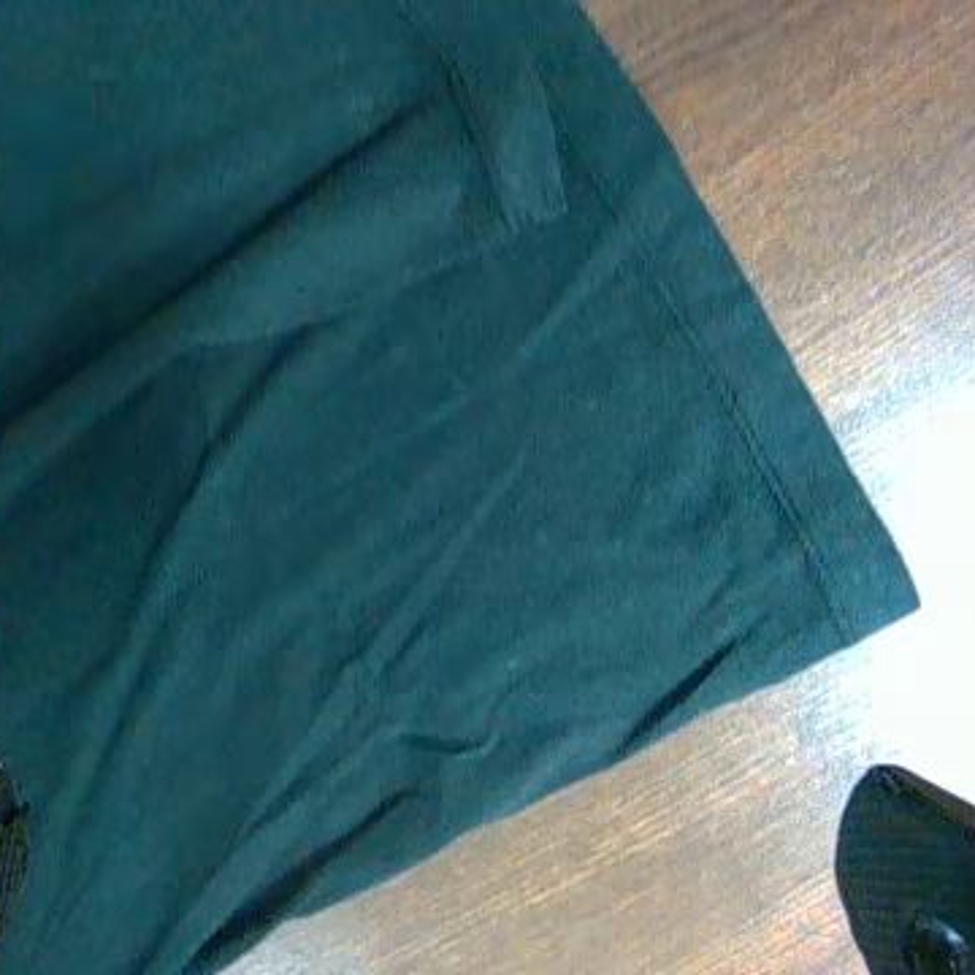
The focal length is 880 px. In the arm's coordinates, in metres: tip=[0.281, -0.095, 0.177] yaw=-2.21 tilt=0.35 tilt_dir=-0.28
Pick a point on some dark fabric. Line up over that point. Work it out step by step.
Dark fabric: pixel (207, 450)
Spot straight below the gripper: (508, 534)
Offset right in the picture ≈ -0.099 m
Offset up in the picture ≈ 0.025 m
Picture right, in the arm's axes = (cos(yaw), sin(yaw)) = (cos(-2.21), sin(-2.21)) = (-0.597, -0.803)
Picture up, in the arm's axes = (-sin(yaw), cos(yaw)) = (0.803, -0.597)
Move = offset right · picture right + offset up · picture up = -0.099 · (-0.597, -0.803) + 0.025 · (0.803, -0.597) = (0.079, 0.065) m
Goal = tip + move = (0.281, -0.095) + (0.079, 0.065) = (0.360, -0.030) m
Distance to move = √(0.079² + 0.065²) = 0.102 m
Lined up before moving (within 0.02 m)? 0.102 ≥ 0.02, so no
